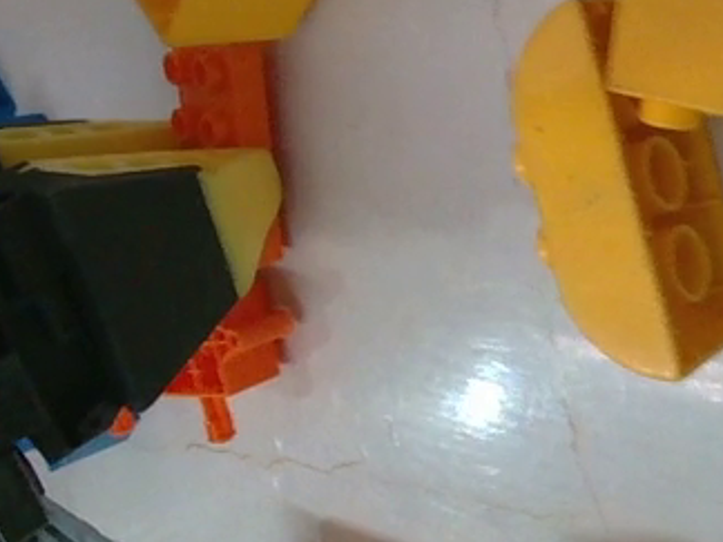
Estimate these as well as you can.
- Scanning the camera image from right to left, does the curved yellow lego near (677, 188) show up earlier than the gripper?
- Yes.
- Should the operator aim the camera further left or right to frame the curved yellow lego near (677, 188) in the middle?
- Right.
